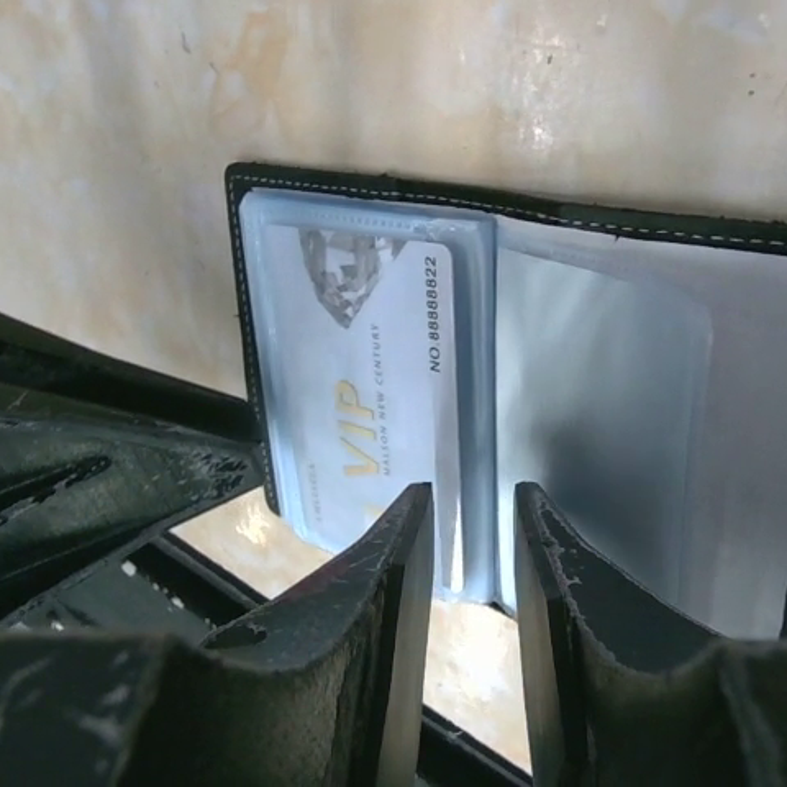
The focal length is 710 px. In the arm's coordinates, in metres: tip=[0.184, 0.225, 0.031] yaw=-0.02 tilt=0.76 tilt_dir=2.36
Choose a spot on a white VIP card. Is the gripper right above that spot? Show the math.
White VIP card: at (354, 282)
Where the gripper would land: (509, 471)
Error right in the picture ≈ -0.037 m
Error up in the picture ≈ 0.039 m
Picture right, in the arm's axes = (cos(yaw), sin(yaw)) = (cos(-0.02), sin(-0.02)) = (1.000, -0.020)
Picture up, in the arm's axes = (-sin(yaw), cos(yaw)) = (0.020, 1.000)
Move = error right × picture right + error up × picture up = -0.037 × (1.000, -0.020) + 0.039 × (0.020, 1.000) = (-0.036, 0.040) m
New position = tip + move = (0.184, 0.225) + (-0.036, 0.040) = (0.148, 0.265) m
Length of the move = √((-0.036)² + 0.040²) = 0.054 m
Lined up (within 0.02 m)? 0.054 ≥ 0.02, so no
